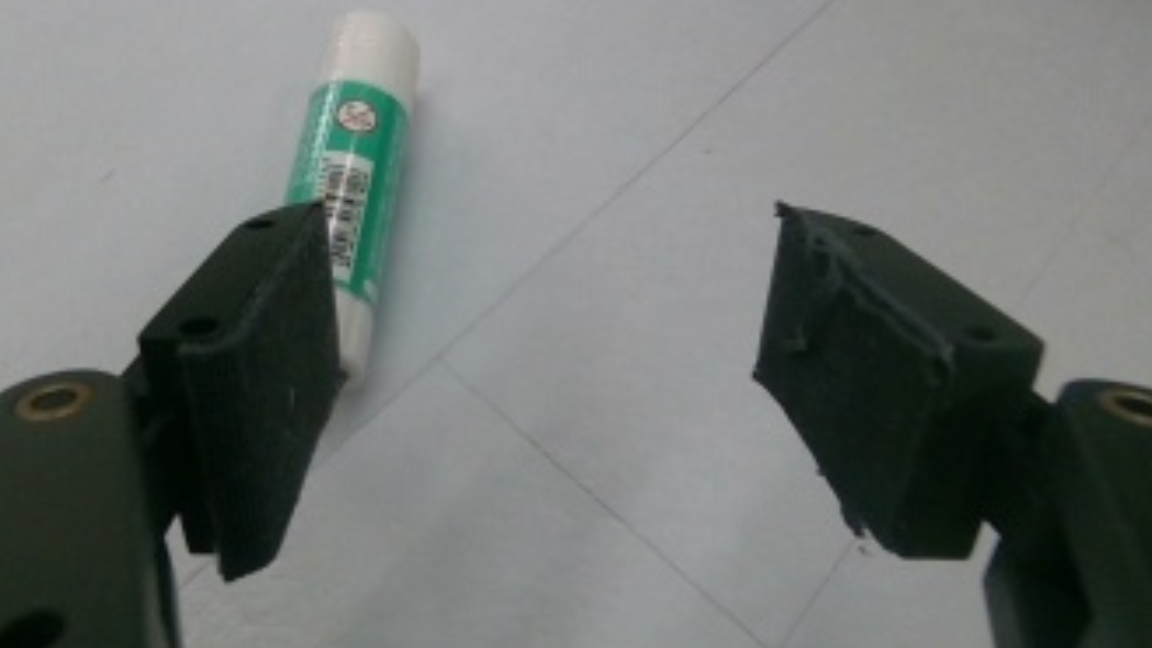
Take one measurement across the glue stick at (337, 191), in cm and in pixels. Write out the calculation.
Actual size ≈ 2.5 cm
Edge pixels: (287, 182), (397, 202)
Size in the image = √((397 - 287)² + (202 - 182)²) = 112 px
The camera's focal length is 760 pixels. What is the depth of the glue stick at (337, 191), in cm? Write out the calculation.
Depth = focal length · actual size / size in the image = 760 · 2.5 / 112 = 17.0 cm
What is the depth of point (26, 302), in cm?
17.9
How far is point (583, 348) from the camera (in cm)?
17.6
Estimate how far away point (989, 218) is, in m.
0.196
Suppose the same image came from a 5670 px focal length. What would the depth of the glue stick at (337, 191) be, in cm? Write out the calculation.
Depth = focal length · actual size / size in the image = 5670 · 2.5 / 112 = 126.6 cm
